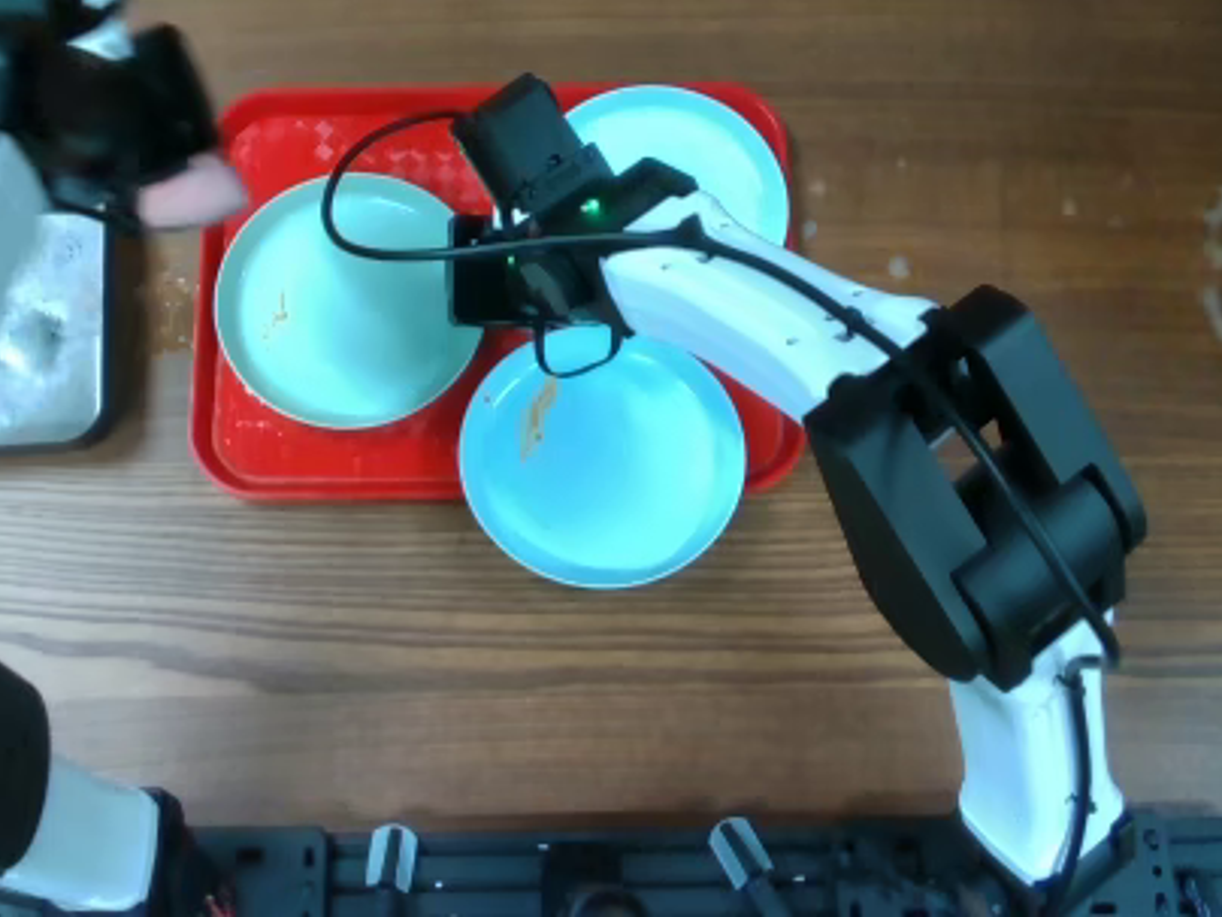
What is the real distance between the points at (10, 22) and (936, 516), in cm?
38.4
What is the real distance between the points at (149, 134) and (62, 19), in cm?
8.9
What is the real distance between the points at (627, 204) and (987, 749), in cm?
30.0
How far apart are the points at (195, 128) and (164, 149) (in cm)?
1.9
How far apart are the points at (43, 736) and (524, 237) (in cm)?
40.9
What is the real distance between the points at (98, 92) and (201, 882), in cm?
41.5
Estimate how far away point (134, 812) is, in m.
0.665
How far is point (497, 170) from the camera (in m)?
0.747
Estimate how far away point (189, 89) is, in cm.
67.7
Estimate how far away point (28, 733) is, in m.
0.481
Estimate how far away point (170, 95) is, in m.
0.678
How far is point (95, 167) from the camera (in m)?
0.645
